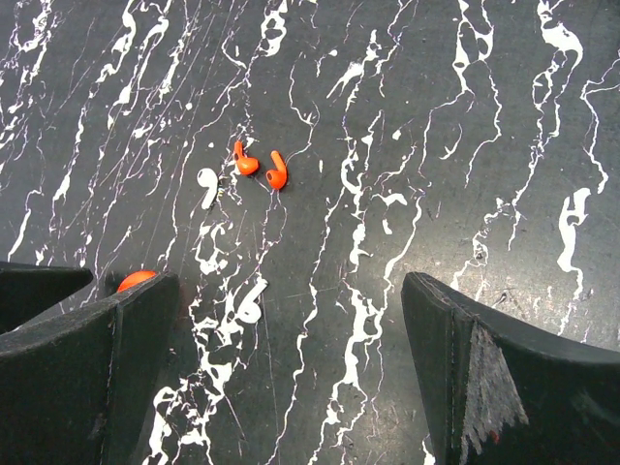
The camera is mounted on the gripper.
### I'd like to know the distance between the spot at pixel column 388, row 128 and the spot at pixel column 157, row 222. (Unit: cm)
20.7cm

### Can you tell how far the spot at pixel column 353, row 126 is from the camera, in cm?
28.7cm

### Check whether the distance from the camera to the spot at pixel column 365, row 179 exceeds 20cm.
yes

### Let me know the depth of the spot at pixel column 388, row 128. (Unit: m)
0.277m

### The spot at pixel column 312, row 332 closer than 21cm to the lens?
no

